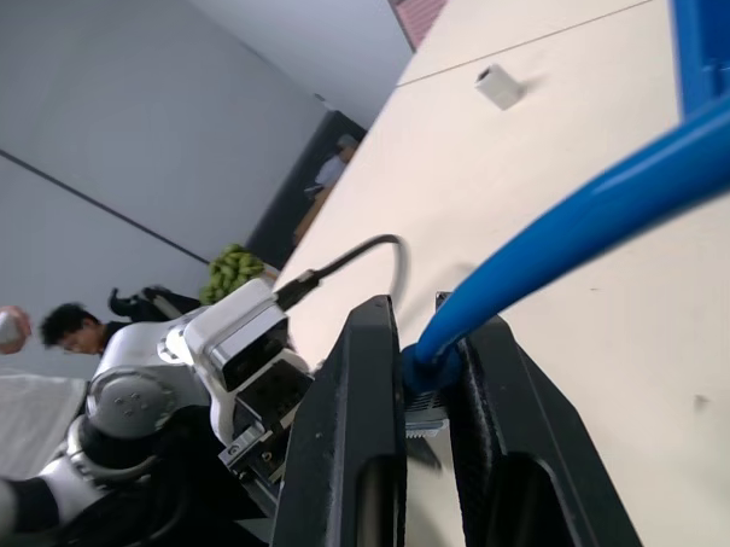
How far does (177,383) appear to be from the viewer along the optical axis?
0.295 metres

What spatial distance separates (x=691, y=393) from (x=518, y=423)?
0.532 ft

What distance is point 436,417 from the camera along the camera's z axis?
0.086 meters

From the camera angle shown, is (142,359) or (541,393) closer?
(541,393)

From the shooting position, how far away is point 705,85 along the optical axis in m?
0.189

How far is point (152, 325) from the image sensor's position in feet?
1.023

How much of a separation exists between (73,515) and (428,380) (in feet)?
1.066

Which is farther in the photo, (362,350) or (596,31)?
(596,31)

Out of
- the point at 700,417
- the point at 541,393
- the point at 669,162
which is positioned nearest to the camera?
the point at 669,162

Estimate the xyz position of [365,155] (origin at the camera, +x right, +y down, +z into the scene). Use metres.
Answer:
(0.001, -0.161, 0.647)

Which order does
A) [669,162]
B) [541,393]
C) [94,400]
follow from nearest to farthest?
1. [669,162]
2. [541,393]
3. [94,400]

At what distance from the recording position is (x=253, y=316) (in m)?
0.220

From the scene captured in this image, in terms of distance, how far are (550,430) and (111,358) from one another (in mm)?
290

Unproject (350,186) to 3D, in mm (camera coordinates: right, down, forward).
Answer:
(-19, -116, 633)

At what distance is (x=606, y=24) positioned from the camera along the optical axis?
0.334 meters

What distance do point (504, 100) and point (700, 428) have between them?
0.962 ft

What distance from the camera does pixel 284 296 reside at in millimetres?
267

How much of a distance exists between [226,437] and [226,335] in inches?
2.84

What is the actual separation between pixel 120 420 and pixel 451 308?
29.2 centimetres

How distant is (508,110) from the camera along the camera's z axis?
1.267 feet

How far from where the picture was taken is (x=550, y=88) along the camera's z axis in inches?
13.91

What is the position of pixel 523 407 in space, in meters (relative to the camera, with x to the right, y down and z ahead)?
(0.022, 0.018, 0.065)
